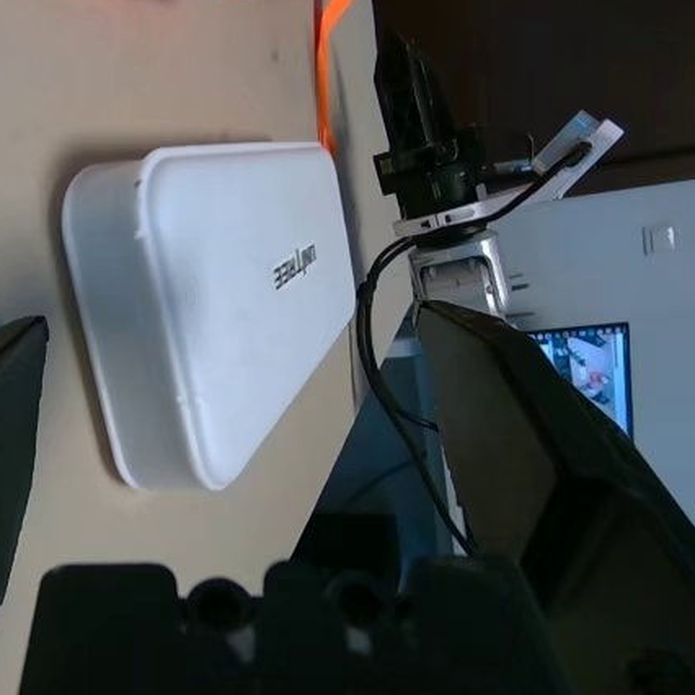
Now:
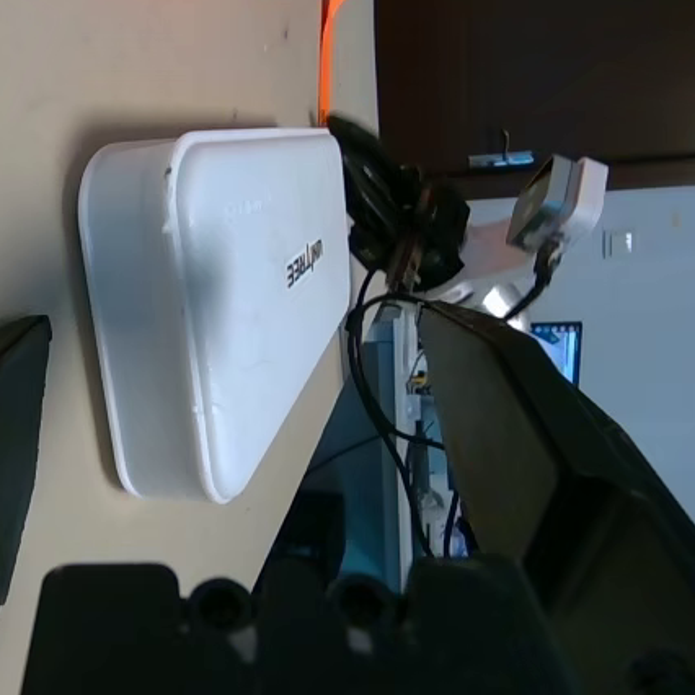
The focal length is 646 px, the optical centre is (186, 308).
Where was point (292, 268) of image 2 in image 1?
[280, 271]
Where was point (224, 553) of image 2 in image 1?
[243, 556]
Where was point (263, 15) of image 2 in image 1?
[247, 40]
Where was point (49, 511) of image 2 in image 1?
[52, 502]
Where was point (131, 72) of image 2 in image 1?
[110, 98]
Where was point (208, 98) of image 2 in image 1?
[192, 119]
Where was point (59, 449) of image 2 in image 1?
[59, 445]
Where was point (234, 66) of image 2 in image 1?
[218, 88]
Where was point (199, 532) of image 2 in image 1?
[214, 533]
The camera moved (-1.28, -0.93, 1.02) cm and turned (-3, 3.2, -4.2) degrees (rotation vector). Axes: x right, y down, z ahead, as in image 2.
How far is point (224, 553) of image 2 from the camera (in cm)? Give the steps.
Match in image 1: (243, 556)
Lens distortion: small
Without the rotation = (243, 556) rotated by (3, -3.2, 4.2) degrees = (189, 519)
Parallax in x = 189 - 224 = -35 px
Pixels from centre = 189 - 186 = 3 px
Depth = (focal length · move right - pixels from centre · move ahead) / parallax = (646 · (-1.28) - 3 · 1.02) / (-35) = (-826.88 - 3.06) / (-35) = -829.94 / (-35) = 23.7 cm
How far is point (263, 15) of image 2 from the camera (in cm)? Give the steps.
Match in image 1: (247, 40)
Lens distortion: small
Without the rotation = (247, 40) rotated by (3, -3.2, 4.2) degrees = (233, 5)
Parallax in x = 233 - 263 = -30 px
Pixels from centre = 233 - 186 = 47 px
Depth = (focal length · move right - pixels from centre · move ahead) / parallax = (646 · (-1.28) - 47 · 1.02) / (-30) = (-826.88 - 47.94) / (-30) = -874.82 / (-30) = 29.2 cm
